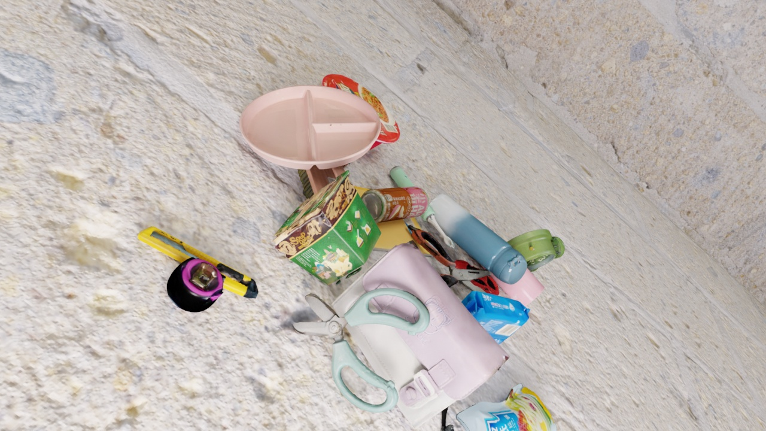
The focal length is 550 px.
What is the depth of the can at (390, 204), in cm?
96.7
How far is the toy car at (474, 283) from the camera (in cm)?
103.0
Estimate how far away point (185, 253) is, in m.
0.64
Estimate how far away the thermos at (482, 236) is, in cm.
102.9
